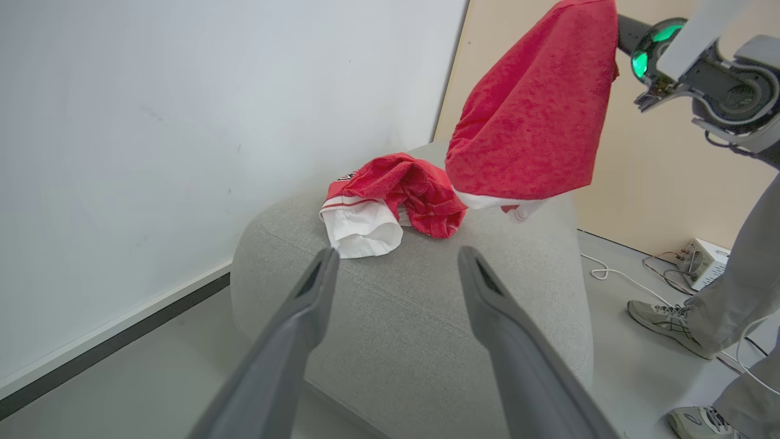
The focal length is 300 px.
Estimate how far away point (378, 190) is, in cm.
40.0
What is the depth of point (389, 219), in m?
0.396
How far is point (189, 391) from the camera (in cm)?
52.4
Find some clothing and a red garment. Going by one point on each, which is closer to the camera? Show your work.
Clothing: pixel (397, 194), depth ≈ 42.8 cm
Red garment: pixel (524, 144), depth ≈ 26.9 cm
Comparison: 26.9 < 42.8
Answer: red garment
